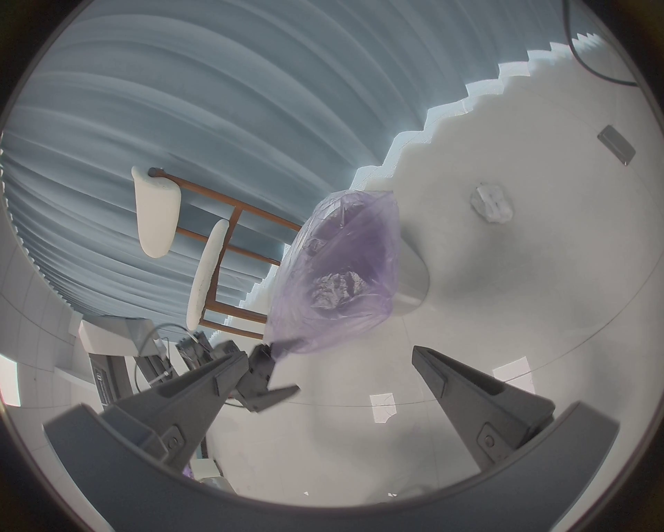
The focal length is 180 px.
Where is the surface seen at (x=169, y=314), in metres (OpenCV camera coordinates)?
(-1.744, 0.514, 1.499)

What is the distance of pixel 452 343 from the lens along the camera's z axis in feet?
1.07

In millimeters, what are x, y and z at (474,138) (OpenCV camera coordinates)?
(438, -388, 382)

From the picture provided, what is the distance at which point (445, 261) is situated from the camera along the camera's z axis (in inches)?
15.57

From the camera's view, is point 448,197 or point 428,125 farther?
point 428,125

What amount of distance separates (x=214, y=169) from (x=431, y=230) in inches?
28.89

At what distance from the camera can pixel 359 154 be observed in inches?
24.28

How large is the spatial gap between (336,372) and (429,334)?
12.89 inches

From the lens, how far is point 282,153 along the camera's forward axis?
534 mm

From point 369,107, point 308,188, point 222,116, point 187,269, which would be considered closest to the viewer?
point 222,116

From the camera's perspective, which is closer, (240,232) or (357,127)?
(357,127)

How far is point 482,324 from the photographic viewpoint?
0.952ft

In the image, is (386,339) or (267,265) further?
(267,265)

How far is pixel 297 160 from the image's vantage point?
0.57 meters

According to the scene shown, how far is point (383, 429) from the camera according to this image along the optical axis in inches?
13.92

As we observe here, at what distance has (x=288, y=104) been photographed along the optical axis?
457 millimetres

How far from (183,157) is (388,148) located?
2.462ft

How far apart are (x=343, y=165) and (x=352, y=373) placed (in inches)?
29.74

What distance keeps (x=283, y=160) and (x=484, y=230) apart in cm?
64.3

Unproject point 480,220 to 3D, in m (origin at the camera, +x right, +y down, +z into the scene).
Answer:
(0.358, -0.110, 0.346)

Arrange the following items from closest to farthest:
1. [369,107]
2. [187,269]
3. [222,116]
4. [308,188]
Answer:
[222,116]
[369,107]
[308,188]
[187,269]

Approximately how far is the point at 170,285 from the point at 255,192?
1.10 metres

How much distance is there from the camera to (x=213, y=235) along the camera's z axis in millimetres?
484
